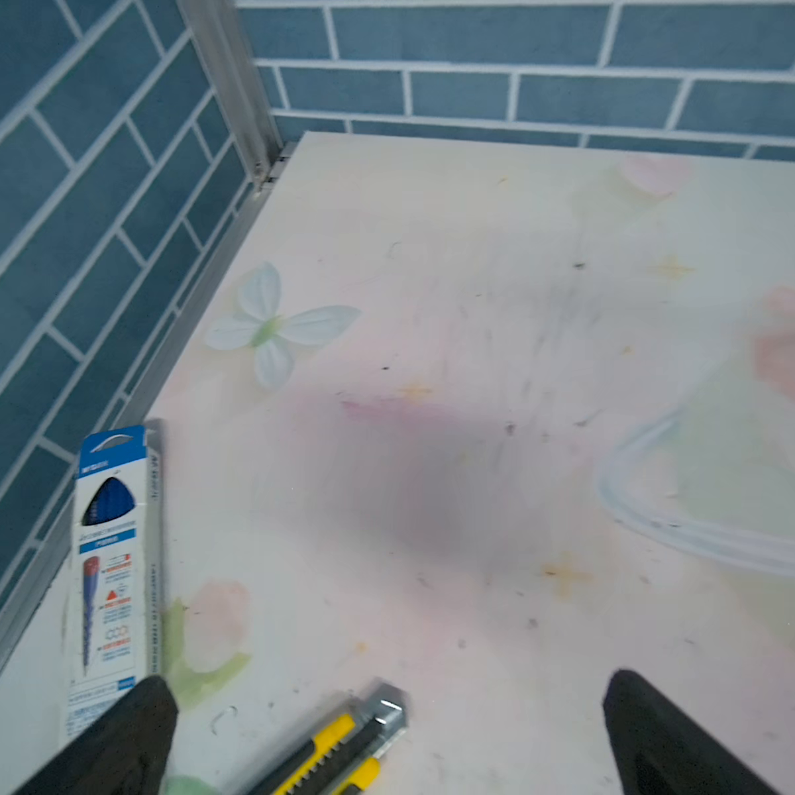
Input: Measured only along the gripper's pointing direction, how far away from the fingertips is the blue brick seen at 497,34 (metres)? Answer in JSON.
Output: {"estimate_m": 0.375}
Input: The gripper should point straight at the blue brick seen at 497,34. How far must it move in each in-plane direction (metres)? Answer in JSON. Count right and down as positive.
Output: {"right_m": 0.085, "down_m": -0.185}
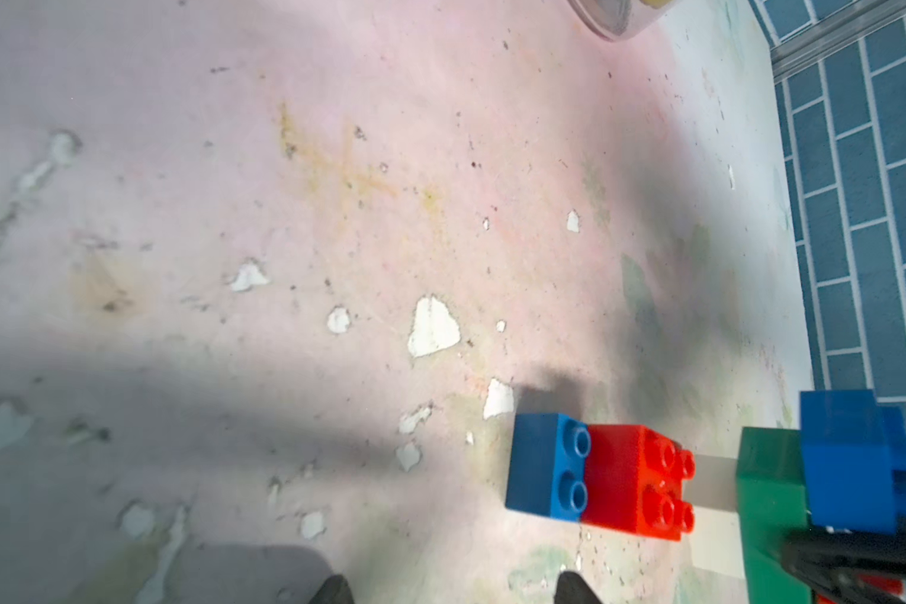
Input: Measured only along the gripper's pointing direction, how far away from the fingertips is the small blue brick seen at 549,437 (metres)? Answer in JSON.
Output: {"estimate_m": 0.041}
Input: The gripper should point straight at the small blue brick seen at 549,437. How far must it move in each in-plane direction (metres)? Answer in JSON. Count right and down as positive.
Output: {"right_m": 0.031, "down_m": -0.007}
